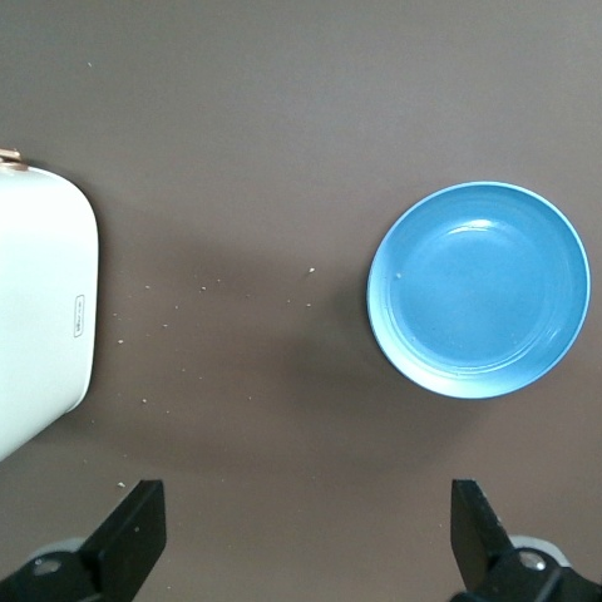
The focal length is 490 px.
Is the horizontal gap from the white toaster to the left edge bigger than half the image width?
no

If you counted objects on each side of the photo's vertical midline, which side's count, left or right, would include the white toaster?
left

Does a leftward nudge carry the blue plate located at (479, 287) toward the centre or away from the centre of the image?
toward the centre

